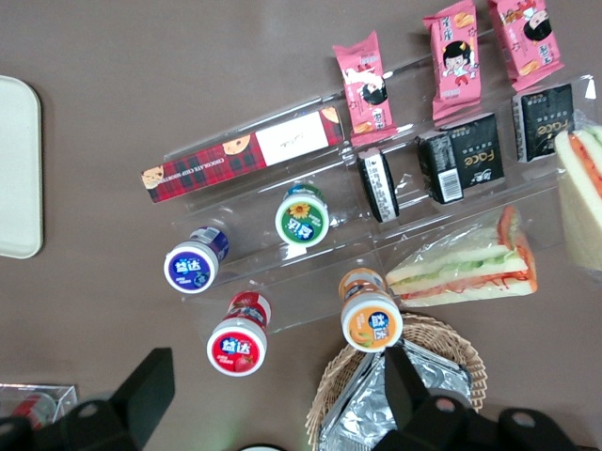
* **the plaid biscuit box measured length:** 23.4 cm
* **the plaid biscuit box width across:** 3.9 cm
* **camera proximity the sandwich at 578,147 vs the foil container:** the sandwich
* **the wicker basket vs the plaid biscuit box farther:** the wicker basket
